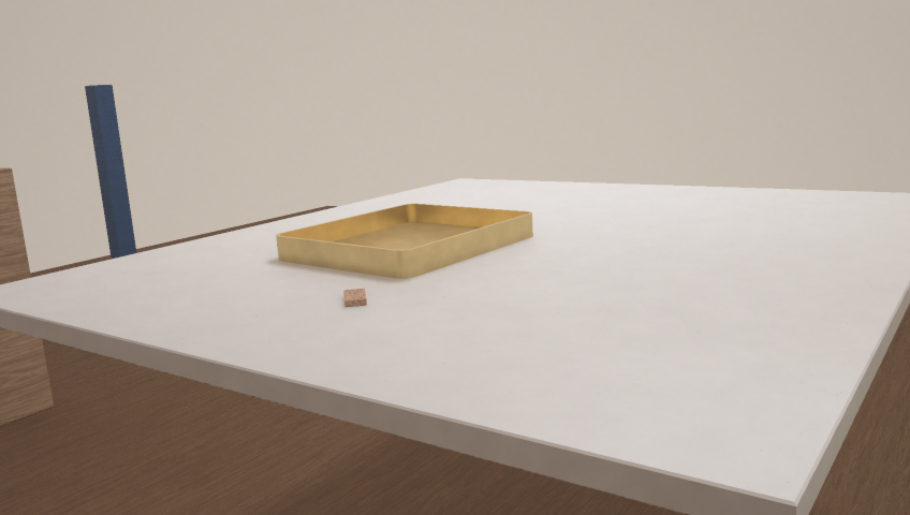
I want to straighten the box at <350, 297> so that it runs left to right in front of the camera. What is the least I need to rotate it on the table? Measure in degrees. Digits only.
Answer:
82
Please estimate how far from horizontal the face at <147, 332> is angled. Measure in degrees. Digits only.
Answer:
0
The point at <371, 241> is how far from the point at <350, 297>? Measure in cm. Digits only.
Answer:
38
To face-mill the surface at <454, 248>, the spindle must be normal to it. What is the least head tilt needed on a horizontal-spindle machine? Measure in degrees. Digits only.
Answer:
0
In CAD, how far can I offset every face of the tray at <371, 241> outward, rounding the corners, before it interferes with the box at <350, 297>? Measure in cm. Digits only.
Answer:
9
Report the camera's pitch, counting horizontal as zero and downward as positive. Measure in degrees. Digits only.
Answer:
13
